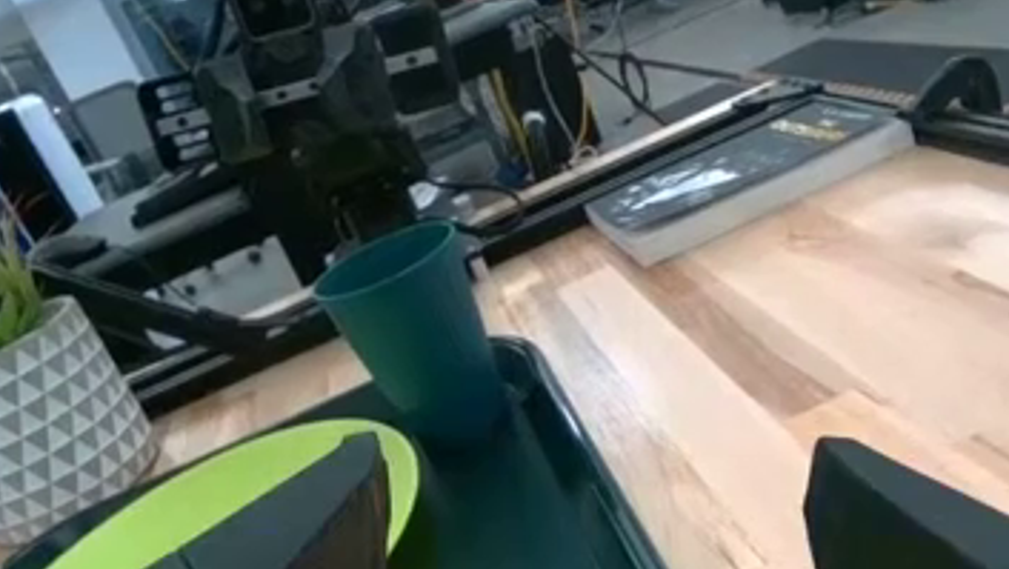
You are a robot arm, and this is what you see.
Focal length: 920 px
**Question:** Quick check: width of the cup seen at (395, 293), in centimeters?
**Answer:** roughly 6.4 centimeters

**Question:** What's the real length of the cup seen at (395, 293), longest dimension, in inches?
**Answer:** roughly 4.8 inches

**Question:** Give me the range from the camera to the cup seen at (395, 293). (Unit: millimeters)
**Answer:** roughly 459 millimeters

